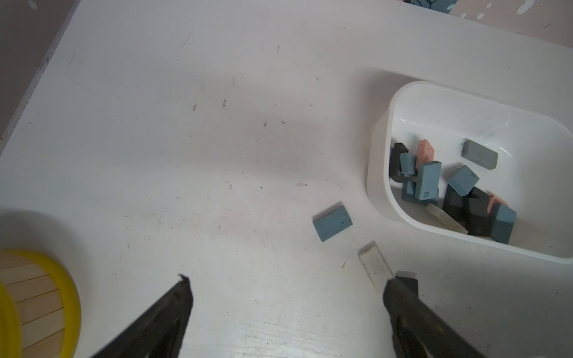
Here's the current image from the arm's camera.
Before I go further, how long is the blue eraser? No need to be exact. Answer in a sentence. Lengthwise, the blue eraser comes in at around 0.05m.
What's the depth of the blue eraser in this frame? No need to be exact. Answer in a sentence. Along the camera's viewing axis, the blue eraser is 0.25m out.
